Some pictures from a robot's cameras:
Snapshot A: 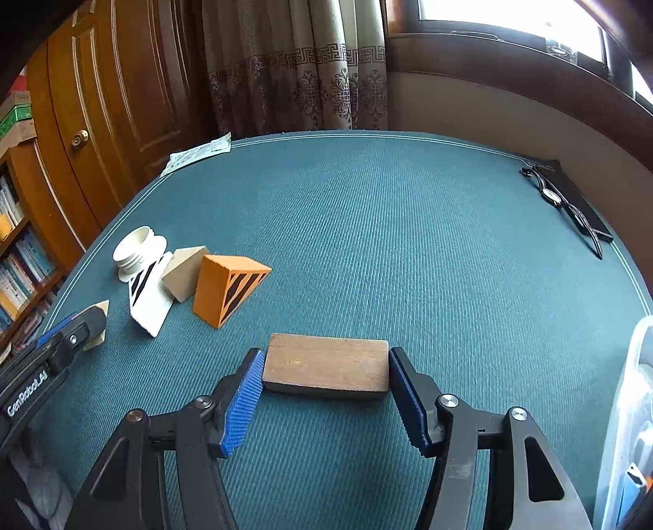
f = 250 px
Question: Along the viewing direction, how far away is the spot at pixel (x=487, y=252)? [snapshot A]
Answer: I'd estimate 16.7 centimetres.

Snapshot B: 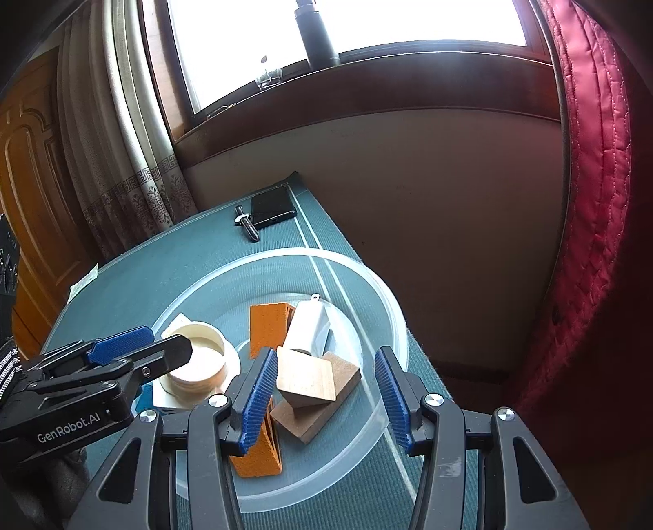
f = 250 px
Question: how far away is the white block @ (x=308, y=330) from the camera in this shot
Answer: Approximately 16.3 centimetres.

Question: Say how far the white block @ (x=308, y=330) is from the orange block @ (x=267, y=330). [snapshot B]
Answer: About 3.3 centimetres apart.

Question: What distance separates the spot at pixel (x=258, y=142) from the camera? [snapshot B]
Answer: Estimated at 52.6 centimetres.

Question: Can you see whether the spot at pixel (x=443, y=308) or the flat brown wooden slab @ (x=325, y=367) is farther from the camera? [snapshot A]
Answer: Probably the spot at pixel (x=443, y=308).

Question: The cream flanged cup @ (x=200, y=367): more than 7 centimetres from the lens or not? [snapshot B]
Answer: yes

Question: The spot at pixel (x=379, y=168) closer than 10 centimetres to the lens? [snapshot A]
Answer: no

